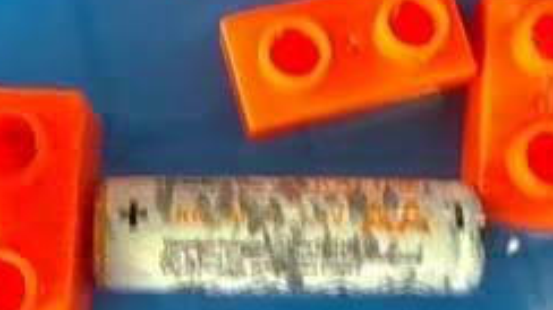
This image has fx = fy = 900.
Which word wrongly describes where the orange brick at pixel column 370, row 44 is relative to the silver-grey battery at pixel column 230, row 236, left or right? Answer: Left
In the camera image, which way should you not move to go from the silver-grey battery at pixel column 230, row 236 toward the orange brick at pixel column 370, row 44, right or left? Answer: Left
